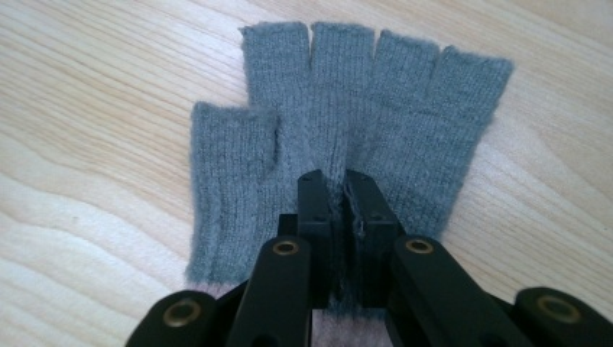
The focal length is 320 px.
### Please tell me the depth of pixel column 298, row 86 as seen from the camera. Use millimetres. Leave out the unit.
112

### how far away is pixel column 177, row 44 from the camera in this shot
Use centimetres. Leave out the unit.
13.9

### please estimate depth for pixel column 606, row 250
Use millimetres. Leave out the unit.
118

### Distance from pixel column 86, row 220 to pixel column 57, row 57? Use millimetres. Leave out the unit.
76

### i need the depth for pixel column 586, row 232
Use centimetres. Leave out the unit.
11.9

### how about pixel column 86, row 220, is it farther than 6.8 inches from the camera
nope

